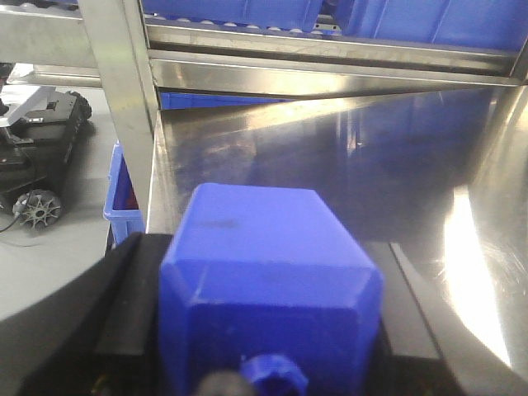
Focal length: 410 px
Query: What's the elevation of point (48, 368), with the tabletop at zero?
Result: Measured up from the tabletop, point (48, 368) is at 9.8 in.
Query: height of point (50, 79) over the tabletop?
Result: Point (50, 79) is 0.9 in above the tabletop.
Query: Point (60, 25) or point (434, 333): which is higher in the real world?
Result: The one that's higher is point (434, 333).
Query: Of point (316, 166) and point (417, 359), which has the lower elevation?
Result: Of point (316, 166) and point (417, 359), point (316, 166) is lower.
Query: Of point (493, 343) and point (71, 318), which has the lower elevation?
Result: Of point (493, 343) and point (71, 318), point (493, 343) is lower.
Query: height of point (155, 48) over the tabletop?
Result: Measured up from the tabletop, point (155, 48) is at 2.8 in.
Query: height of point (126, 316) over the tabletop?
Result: Point (126, 316) is 9.3 in above the tabletop.
